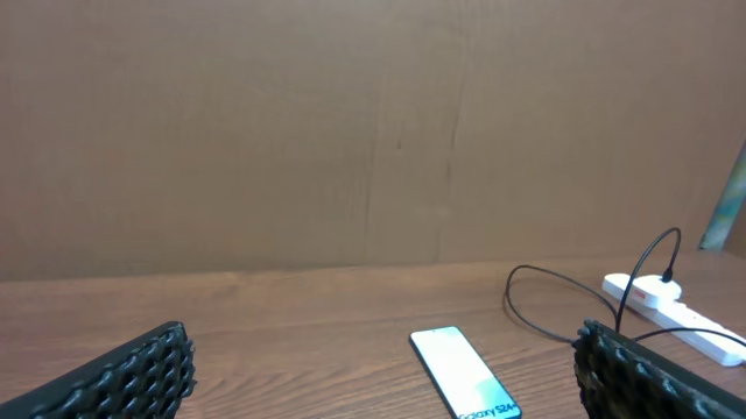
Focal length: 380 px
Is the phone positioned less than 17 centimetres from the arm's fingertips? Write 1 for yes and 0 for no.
0
